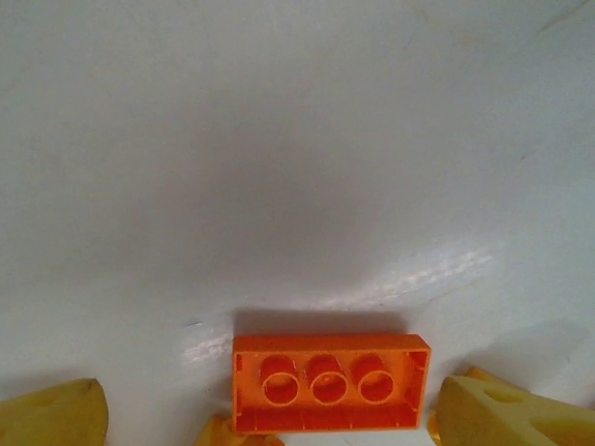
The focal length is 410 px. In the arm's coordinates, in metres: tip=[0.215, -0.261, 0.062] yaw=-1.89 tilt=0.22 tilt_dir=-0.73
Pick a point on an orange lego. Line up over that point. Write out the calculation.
Orange lego: pixel (316, 382)
Spot straight below the gripper: (258, 318)
Error right in the image ~ 0.018 m
Error up in the image ~ -0.020 m
Image right, in the arm's axes = (cos(yaw), sin(yaw)) = (cos(-1.89), sin(-1.89)) = (-0.314, -0.949)
Image up, in the arm's axes = (-sin(yaw), cos(yaw)) = (0.949, -0.314)
Move = error right * image right + error up * image up = 0.018 * (-0.314, -0.949) + (-0.020) * (0.949, -0.314) = (-0.025, -0.011) m
New position = tip + move = (0.215, -0.261) + (-0.025, -0.011) = (0.190, -0.272) m
Length of the move = sqrt((-0.025)**2 + (-0.011)**2) = 0.027 m
Lined up already (within 0.02 m)? 0.027 >= 0.02, so no
